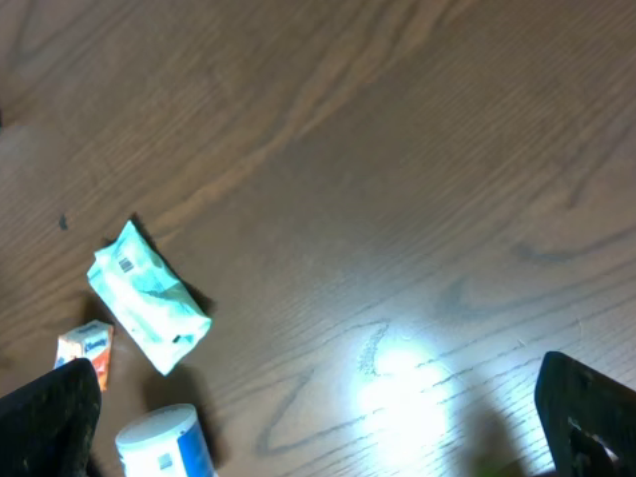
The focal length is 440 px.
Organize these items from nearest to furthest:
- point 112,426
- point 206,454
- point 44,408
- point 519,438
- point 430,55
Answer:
point 44,408 → point 430,55 → point 519,438 → point 206,454 → point 112,426

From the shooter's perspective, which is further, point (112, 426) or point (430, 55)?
point (112, 426)

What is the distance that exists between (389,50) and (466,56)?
6.2cm

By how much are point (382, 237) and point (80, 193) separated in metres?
0.30

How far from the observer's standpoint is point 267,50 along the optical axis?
37.6 centimetres

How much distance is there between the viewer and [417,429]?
1.304 ft

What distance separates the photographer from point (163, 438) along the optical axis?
0.38 m

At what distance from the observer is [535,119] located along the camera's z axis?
1.123ft

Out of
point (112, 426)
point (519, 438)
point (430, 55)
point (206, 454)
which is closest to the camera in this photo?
point (430, 55)

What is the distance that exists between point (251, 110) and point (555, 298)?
30.4cm

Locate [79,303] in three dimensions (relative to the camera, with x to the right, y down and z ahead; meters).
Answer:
(-0.252, 0.069, 0.452)

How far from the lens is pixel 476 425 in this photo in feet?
1.27

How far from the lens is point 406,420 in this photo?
1.306 ft

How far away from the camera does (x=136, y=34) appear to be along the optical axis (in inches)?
15.68

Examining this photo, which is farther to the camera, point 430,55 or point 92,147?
point 92,147

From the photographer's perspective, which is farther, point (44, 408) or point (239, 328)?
point (239, 328)

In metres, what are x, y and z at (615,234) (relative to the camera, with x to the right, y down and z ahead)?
(0.234, -0.003, 0.342)

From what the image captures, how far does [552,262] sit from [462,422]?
0.528ft

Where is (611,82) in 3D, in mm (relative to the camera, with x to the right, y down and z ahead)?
(222, -118, 328)

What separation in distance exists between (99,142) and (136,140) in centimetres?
4.2

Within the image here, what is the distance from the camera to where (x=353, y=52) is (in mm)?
363

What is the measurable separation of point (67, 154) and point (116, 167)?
0.06 meters

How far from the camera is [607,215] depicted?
341mm
